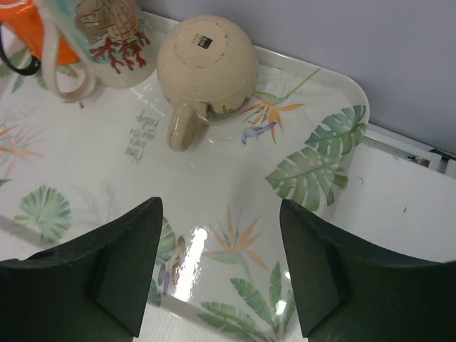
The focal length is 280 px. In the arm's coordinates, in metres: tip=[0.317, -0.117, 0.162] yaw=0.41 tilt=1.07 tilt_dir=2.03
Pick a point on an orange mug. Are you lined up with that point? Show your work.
Orange mug: pixel (28, 35)
Where the gripper would land, going straight down: (237, 215)
Gap right in the image ≈ -0.222 m
Gap up in the image ≈ 0.191 m
Image right, in the arm's axes = (cos(yaw), sin(yaw)) = (cos(0.41), sin(0.41)) = (0.917, 0.399)
Image up, in the arm's axes = (-sin(yaw), cos(yaw)) = (-0.399, 0.917)
Move = gap right × image right + gap up × image up = -0.222 × (0.917, 0.399) + 0.191 × (-0.399, 0.917) = (-0.280, 0.087) m
Target = tip + move = (0.317, -0.117) + (-0.280, 0.087) = (0.037, -0.030) m
Distance to move = √((-0.280)² + 0.087²) = 0.293 m
Lined up (within 0.02 m)? 0.293 ≥ 0.02, so no
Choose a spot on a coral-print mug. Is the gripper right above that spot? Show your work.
Coral-print mug: pixel (114, 35)
Where the gripper would land, going straight down: (237, 215)
Gap right in the image ≈ -0.113 m
Gap up in the image ≈ 0.168 m
Image right, in the arm's axes = (cos(yaw), sin(yaw)) = (cos(0.41), sin(0.41)) = (0.917, 0.399)
Image up, in the arm's axes = (-sin(yaw), cos(yaw)) = (-0.399, 0.917)
Move = gap right × image right + gap up × image up = -0.113 × (0.917, 0.399) + 0.168 × (-0.399, 0.917) = (-0.171, 0.109) m
Target = tip + move = (0.317, -0.117) + (-0.171, 0.109) = (0.146, -0.008) m
Distance to move = √((-0.171)² + 0.109²) = 0.203 m
Lined up (within 0.02 m)? 0.203 ≥ 0.02, so no
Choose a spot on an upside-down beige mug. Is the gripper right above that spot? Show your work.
Upside-down beige mug: pixel (206, 68)
Where the gripper would land, going straight down: (237, 215)
Gap right in the image ≈ -0.020 m
Gap up in the image ≈ 0.122 m
Image right, in the arm's axes = (cos(yaw), sin(yaw)) = (cos(0.41), sin(0.41)) = (0.917, 0.399)
Image up, in the arm's axes = (-sin(yaw), cos(yaw)) = (-0.399, 0.917)
Move = gap right × image right + gap up × image up = -0.020 × (0.917, 0.399) + 0.122 × (-0.399, 0.917) = (-0.067, 0.104) m
Target = tip + move = (0.317, -0.117) + (-0.067, 0.104) = (0.250, -0.013) m
Distance to move = √((-0.067)² + 0.104²) = 0.124 m
Lined up (within 0.02 m)? 0.124 ≥ 0.02, so no
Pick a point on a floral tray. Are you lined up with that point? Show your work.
Floral tray: pixel (335, 85)
Where the gripper would land, going straight down: (237, 215)
Gap right in the image ≈ 0.112 m
Gap up in the image ≈ 0.144 m
Image right, in the arm's axes = (cos(yaw), sin(yaw)) = (cos(0.41), sin(0.41)) = (0.917, 0.399)
Image up, in the arm's axes = (-sin(yaw), cos(yaw)) = (-0.399, 0.917)
Move = gap right × image right + gap up × image up = 0.112 × (0.917, 0.399) + 0.144 × (-0.399, 0.917) = (0.045, 0.177) m
Target = tip + move = (0.317, -0.117) + (0.045, 0.177) = (0.362, 0.060) m
Distance to move = √(0.045² + 0.177²) = 0.183 m
Lined up (within 0.02 m)? 0.183 ≥ 0.02, so no
